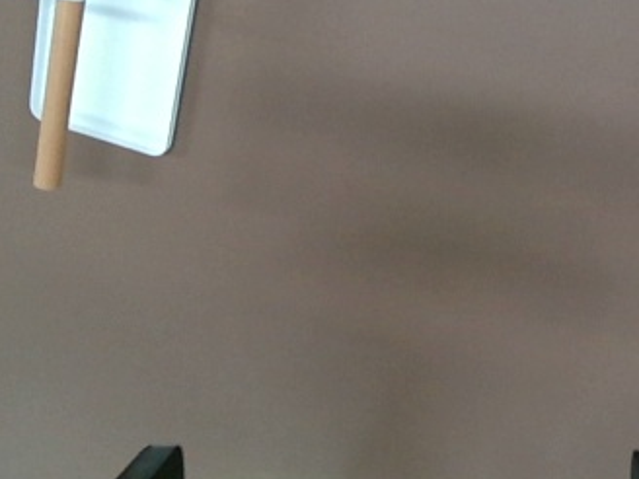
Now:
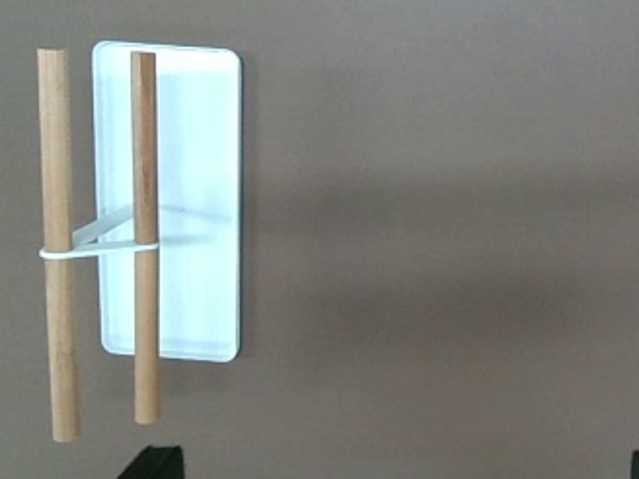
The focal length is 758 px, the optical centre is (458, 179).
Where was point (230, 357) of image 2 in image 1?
[159, 152]
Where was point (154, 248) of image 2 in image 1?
[79, 0]
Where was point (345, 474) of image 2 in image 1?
[256, 300]
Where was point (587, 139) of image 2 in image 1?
[585, 2]
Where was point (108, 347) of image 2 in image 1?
[34, 112]
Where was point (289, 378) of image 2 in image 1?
[216, 189]
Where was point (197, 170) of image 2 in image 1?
out of view
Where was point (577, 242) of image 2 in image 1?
[548, 114]
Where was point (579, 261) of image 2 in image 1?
[545, 136]
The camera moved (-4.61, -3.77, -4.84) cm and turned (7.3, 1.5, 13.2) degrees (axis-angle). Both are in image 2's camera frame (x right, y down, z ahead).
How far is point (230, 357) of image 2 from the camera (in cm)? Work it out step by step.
Match in image 1: (159, 152)
Lens distortion: small
Corrected for the turn = (159, 152) rotated by (-7.3, -1.5, -13.2) degrees = (146, 321)
Parallax in x = 146 - 230 = -84 px
Pixels from centre = 146 - 458 = -312 px
Depth = (focal length * move right - pixels from centre * move ahead) / parallax = (758 * (-4.61) - (-312) * (-4.84)) / (-84) = (-3494.38 - 1510.08) / (-84) = -5004.46 / (-84) = 59.6 cm
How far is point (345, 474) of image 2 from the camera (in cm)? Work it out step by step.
Match in image 1: (256, 300)
Lens distortion: small
Corrected for the turn = (256, 300) rotated by (-7.3, -1.5, -13.2) degrees = (273, 450)
Parallax in x = 273 - 345 = -72 px
Pixels from centre = 273 - 458 = -185 px
Depth = (focal length * move right - pixels from centre * move ahead) / parallax = (758 * (-4.61) - (-185) * (-4.84)) / (-72) = (-3494.38 - 895.4) / (-72) = -4389.78 / (-72) = 61.0 cm
